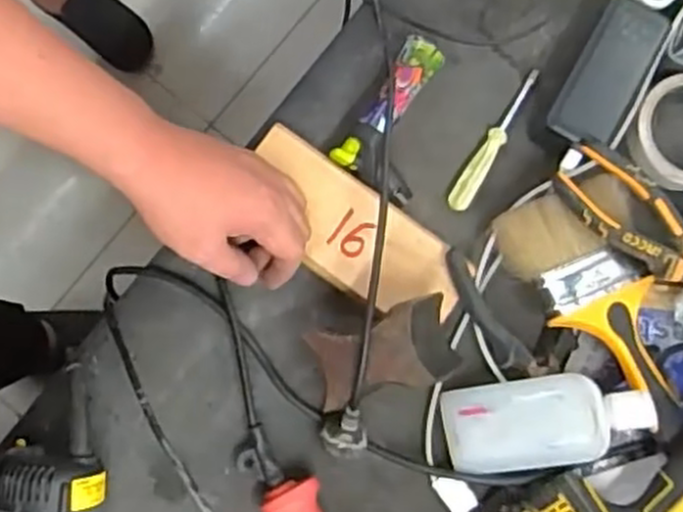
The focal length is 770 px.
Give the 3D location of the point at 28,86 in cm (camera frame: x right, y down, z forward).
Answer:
(-18.4, -9.9, 43.9)

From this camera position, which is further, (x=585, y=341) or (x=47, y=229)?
(x=47, y=229)

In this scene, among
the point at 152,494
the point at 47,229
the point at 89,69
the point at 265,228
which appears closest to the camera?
the point at 89,69

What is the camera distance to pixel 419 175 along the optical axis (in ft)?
2.102

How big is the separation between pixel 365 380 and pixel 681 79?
0.366 m

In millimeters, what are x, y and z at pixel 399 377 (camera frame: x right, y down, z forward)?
(39, 83, 540)

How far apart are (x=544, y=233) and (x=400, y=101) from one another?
0.499 ft

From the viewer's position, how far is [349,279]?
60.7 centimetres

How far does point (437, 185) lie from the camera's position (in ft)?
2.097

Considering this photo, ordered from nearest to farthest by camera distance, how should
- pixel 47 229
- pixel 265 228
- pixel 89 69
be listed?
pixel 89 69, pixel 265 228, pixel 47 229

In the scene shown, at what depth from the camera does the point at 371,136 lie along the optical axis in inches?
24.00

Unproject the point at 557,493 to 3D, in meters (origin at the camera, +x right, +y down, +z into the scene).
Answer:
(0.154, 0.170, 0.578)

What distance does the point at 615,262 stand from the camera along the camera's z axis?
2.002 feet

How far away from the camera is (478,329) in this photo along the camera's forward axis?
2.004 ft

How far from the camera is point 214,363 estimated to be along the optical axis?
0.610 m

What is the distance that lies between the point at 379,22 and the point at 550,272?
0.249 m

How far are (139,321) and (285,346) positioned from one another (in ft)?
0.384

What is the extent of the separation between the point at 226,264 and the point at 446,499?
245 millimetres

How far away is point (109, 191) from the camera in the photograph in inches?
53.83

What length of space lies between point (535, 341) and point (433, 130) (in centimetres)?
18.9

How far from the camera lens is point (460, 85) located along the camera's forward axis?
657mm

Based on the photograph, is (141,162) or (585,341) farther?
(585,341)

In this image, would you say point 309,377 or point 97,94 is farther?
point 309,377
